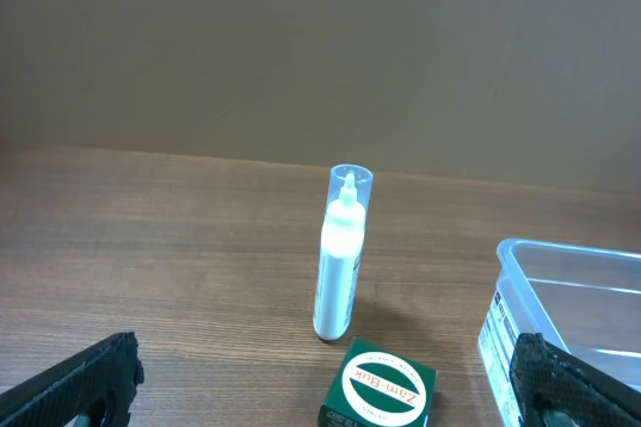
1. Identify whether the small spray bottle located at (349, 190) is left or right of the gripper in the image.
Right!
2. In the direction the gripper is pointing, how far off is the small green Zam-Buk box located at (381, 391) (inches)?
I'd say 4.2 in.
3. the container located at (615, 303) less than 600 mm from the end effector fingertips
Yes.
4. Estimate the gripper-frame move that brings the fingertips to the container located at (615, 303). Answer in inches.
The TCP reaches the container located at (615, 303) after a tool-frame translation of 9.2 in to the right, 5.1 in down and 7.0 in forward.
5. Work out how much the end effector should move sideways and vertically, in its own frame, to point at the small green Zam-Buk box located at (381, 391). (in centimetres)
Move 3.6 cm to the right and 14.4 cm down.
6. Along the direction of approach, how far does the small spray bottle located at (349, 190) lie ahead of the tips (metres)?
I'd say 0.180 m.
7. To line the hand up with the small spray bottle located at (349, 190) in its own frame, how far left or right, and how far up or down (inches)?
To line the gripper up with the small spray bottle located at (349, 190) in its own frame, it should move 0.6 in to the right and 1.2 in down.
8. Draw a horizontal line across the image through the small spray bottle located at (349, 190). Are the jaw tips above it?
No.
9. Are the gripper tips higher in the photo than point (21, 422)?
Yes.
